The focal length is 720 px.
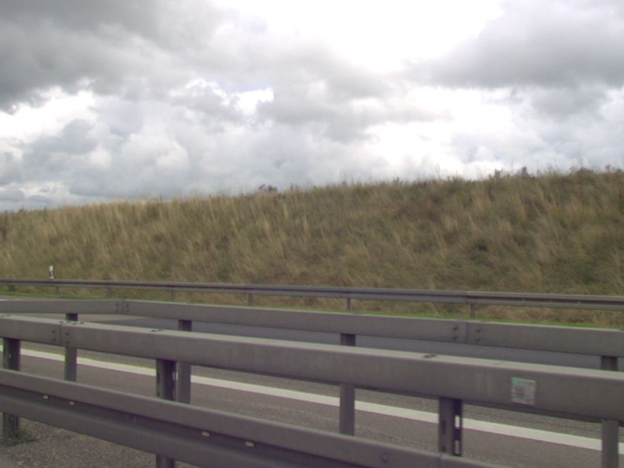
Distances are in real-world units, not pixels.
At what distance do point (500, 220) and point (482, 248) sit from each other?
176cm

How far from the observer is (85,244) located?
47616 mm

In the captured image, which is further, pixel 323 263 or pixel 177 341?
pixel 323 263

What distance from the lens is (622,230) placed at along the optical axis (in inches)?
1040

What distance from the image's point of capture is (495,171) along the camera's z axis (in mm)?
33980

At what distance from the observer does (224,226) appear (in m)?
41.5

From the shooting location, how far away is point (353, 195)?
3797 cm

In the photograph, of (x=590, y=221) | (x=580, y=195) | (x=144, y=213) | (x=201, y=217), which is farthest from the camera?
(x=144, y=213)

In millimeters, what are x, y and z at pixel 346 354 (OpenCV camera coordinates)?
(537, 1832, 11296)

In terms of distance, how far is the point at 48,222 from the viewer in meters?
55.1

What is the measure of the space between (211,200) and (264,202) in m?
5.55

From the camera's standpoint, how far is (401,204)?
3536 cm

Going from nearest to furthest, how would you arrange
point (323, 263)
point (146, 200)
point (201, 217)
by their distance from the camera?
point (323, 263) < point (201, 217) < point (146, 200)

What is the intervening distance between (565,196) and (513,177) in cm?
415

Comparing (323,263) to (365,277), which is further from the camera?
(323,263)

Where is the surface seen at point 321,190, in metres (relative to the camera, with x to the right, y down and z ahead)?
(0.54, -2.34, 40.71)

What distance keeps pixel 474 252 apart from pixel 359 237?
21.2 ft

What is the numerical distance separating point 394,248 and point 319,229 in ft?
16.7

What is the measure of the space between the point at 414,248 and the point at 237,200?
1747 cm

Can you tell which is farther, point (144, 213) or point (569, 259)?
point (144, 213)

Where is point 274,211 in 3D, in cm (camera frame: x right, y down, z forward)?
(-209, -126, 4048)

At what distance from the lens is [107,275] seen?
41580 millimetres

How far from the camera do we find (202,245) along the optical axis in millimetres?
40105
